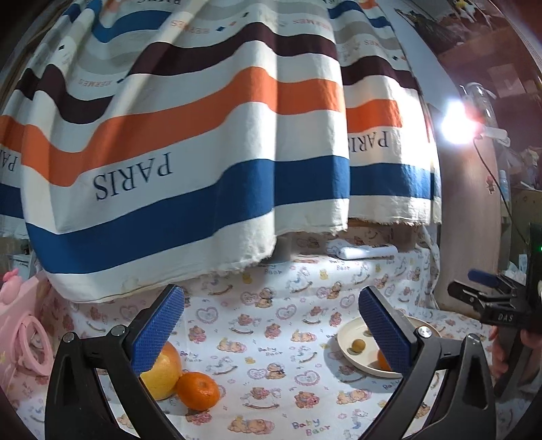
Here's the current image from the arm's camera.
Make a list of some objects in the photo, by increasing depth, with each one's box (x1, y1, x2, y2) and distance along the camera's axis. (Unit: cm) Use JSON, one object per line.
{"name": "yellow grapefruit", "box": [140, 342, 182, 400], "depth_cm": 15.3}
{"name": "white plate", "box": [337, 317, 440, 378], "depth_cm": 24.5}
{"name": "small brown round fruit", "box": [351, 339, 366, 353], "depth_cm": 27.6}

